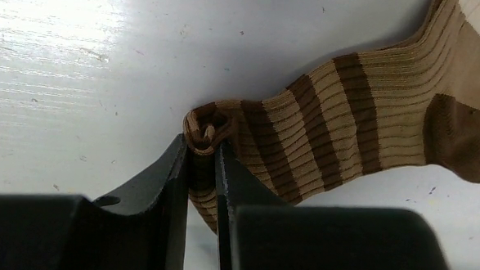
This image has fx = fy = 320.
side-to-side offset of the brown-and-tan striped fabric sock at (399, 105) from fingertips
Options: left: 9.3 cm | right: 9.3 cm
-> right: 9.3 cm
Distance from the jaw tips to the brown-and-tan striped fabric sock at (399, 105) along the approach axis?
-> 1.6 cm
